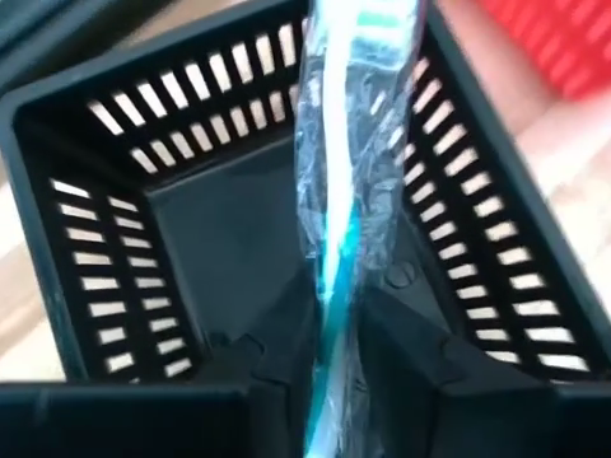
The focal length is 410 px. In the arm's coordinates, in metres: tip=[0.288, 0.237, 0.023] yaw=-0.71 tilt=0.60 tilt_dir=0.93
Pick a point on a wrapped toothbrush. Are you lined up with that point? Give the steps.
Wrapped toothbrush: at (343, 166)
Spot straight below the gripper: (336, 304)
Offset right in the picture: about 0.001 m
Offset up in the picture: about 0.026 m
Picture right, in the arm's axes = (cos(yaw), sin(yaw)) = (cos(-0.71), sin(-0.71)) = (0.758, -0.652)
Picture up, in the arm's axes = (-sin(yaw), cos(yaw)) = (0.652, 0.758)
Move = offset right * picture right + offset up * picture up = 0.001 * (0.758, -0.652) + 0.026 * (0.652, 0.758) = (0.018, 0.019) m
Target = tip + move = (0.288, 0.237) + (0.018, 0.019) = (0.306, 0.256) m
Length of the move = sqrt(0.018^2 + 0.019^2) = 0.026 m
Lined up (within 0.02 m)? 0.026 >= 0.02, so no
